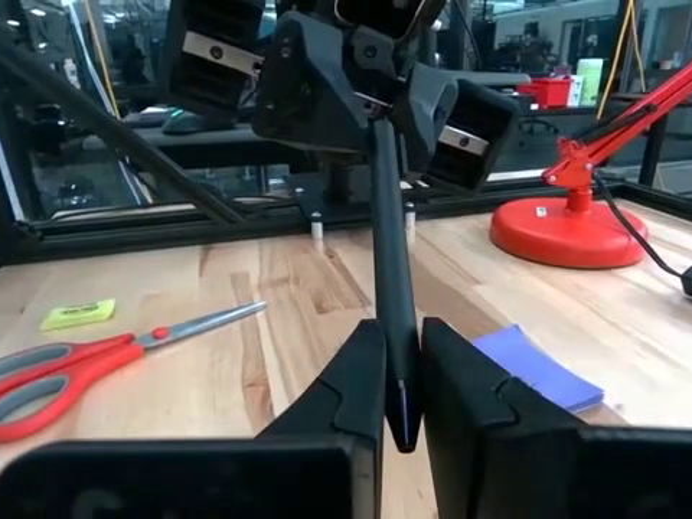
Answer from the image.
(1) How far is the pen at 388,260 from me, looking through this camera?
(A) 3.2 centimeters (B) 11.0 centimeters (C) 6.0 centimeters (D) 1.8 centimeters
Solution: (B)
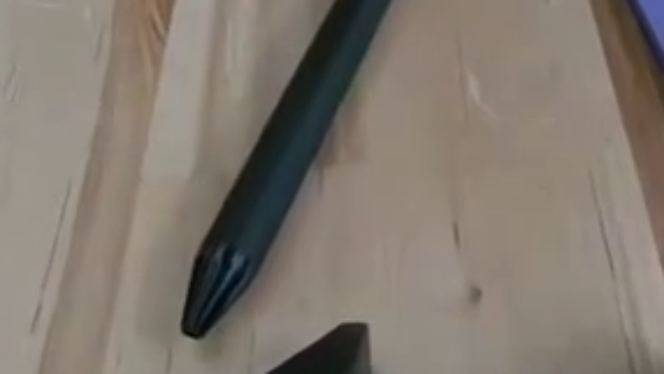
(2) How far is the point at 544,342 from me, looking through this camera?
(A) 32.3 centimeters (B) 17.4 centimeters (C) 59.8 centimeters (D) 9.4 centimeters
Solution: (D)
